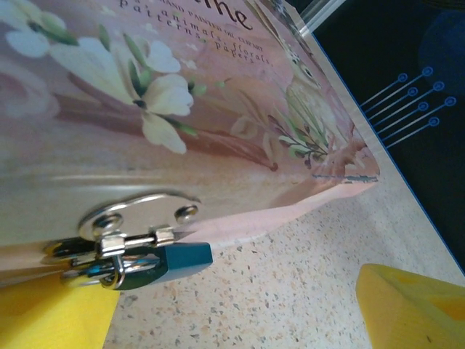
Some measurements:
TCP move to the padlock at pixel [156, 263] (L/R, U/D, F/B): 2.1 centimeters to the left, then 1.7 centimeters up, then 1.1 centimeters back
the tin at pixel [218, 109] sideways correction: 0.5 centimeters to the left
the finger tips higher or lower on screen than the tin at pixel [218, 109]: Lower
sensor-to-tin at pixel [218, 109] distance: 7.7 centimeters
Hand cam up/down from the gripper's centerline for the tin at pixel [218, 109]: Up
